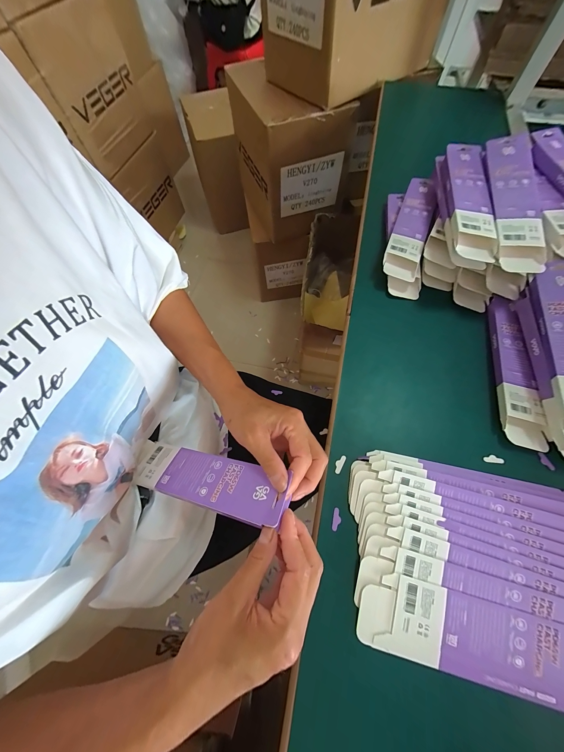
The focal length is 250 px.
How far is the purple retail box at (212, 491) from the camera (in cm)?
27.1
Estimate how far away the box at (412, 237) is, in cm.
41.0
